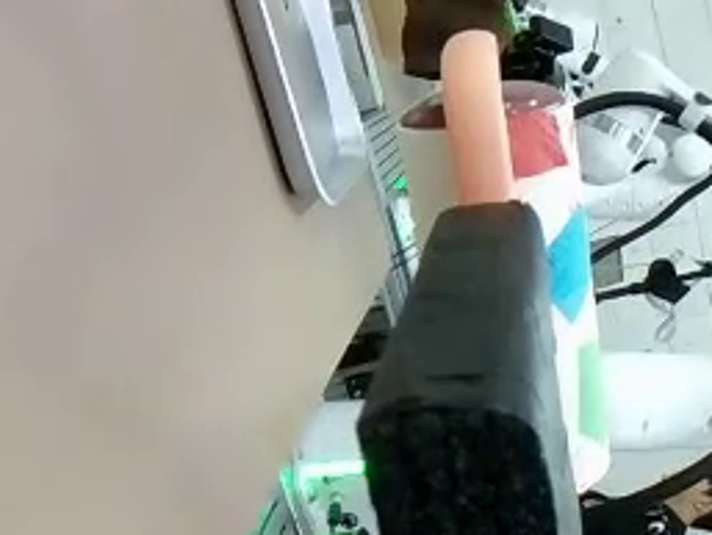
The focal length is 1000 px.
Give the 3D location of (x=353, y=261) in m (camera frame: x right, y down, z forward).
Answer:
(-0.003, -0.007, 1.060)

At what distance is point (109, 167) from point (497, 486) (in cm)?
46.5

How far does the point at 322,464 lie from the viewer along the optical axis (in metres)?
1.118

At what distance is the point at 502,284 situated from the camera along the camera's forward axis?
11.7 cm

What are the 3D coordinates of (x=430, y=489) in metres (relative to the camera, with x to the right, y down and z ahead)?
(0.007, 0.021, 0.091)

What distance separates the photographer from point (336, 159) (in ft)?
3.520

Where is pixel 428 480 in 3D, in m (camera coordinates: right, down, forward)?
(0.007, 0.020, 0.091)

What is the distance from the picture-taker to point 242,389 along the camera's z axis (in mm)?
650

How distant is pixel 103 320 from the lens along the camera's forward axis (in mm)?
480

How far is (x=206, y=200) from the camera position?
664mm

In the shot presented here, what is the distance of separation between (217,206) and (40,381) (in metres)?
0.292

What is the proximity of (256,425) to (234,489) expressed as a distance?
0.069 meters

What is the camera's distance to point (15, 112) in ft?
1.437

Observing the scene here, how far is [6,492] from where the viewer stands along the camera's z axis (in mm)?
362

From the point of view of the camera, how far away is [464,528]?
9.2cm

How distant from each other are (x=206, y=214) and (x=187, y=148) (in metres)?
0.046
